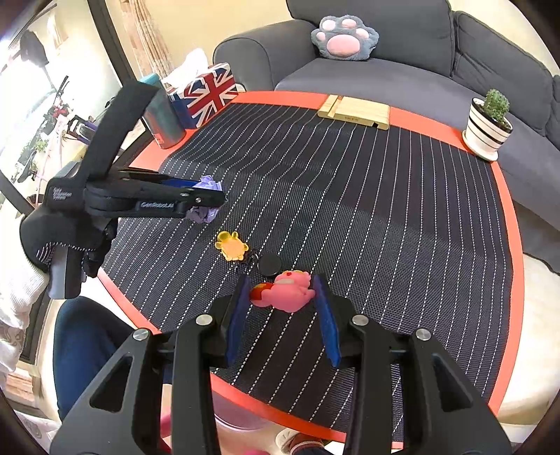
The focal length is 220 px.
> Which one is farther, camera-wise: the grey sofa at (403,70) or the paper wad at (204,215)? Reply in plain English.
I'd go with the grey sofa.
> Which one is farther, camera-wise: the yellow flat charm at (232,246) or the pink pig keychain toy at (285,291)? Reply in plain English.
I'd go with the yellow flat charm.
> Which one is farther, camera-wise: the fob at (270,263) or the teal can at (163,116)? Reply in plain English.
I'd go with the teal can.
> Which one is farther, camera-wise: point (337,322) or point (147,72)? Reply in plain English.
I'd go with point (147,72).
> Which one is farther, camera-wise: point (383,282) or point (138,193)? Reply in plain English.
I'd go with point (383,282).
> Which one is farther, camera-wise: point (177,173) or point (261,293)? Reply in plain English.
I'd go with point (177,173).
